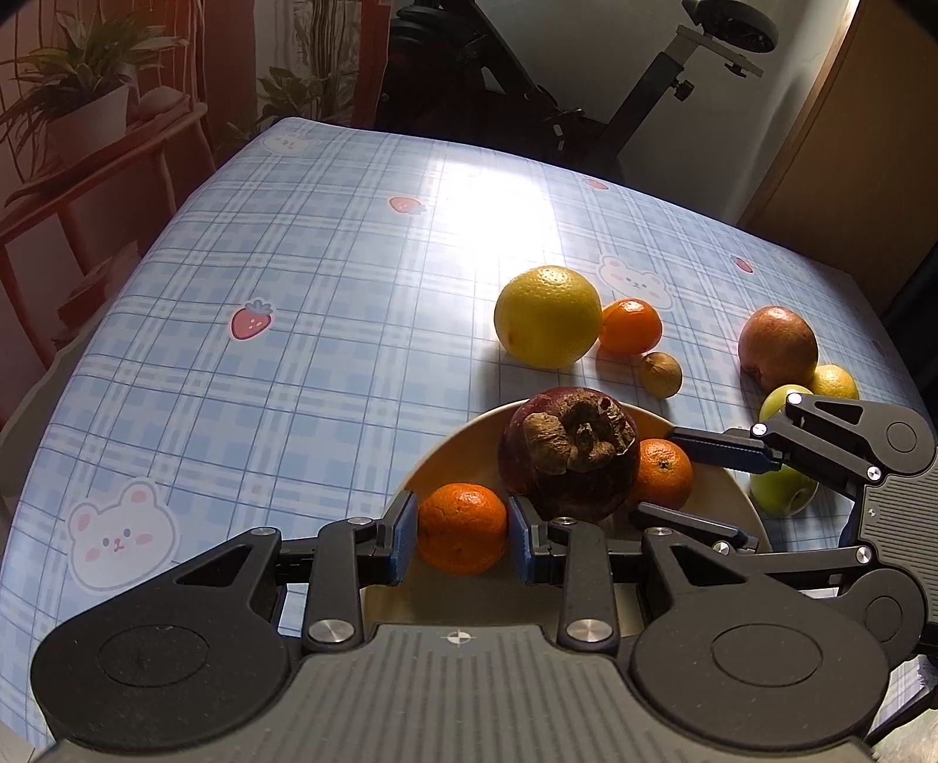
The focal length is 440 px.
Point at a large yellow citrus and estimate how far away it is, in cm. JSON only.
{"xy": [549, 317], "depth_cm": 20.7}
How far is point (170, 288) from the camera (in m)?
0.233
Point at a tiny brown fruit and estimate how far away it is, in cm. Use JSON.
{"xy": [660, 374], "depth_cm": 23.2}
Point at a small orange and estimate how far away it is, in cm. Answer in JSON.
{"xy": [464, 517], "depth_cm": 14.1}
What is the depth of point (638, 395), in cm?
24.7
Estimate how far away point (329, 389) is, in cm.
21.4
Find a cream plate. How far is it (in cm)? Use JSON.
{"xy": [716, 499], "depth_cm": 19.2}
